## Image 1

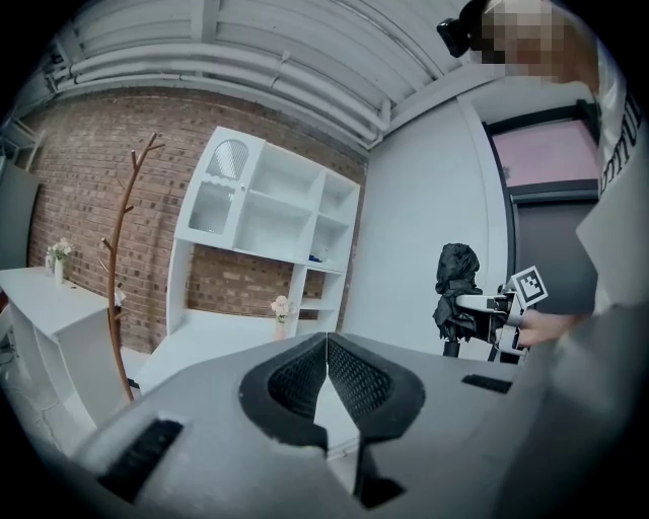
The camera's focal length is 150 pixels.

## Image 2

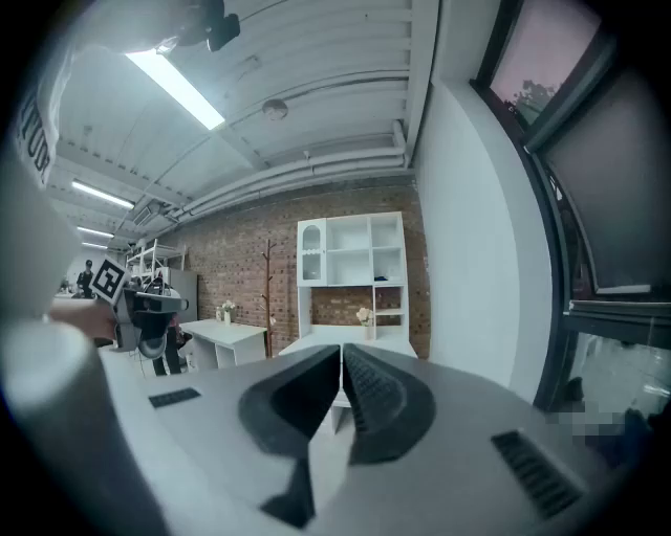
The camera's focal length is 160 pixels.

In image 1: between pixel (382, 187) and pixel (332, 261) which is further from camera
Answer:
pixel (382, 187)
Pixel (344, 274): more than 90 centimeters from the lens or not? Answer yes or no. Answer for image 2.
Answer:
yes
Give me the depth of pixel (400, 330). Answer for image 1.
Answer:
90.4 centimeters
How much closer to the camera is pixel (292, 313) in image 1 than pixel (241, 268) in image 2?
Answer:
110.4 centimeters
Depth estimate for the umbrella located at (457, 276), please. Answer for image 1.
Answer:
26.9 centimeters
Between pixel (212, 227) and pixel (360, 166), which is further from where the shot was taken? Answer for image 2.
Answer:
pixel (212, 227)
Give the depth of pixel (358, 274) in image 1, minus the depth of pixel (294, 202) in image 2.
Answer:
-56.2 centimeters
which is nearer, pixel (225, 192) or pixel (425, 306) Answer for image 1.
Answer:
pixel (225, 192)
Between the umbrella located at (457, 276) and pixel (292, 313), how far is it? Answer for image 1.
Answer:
82.6 centimeters
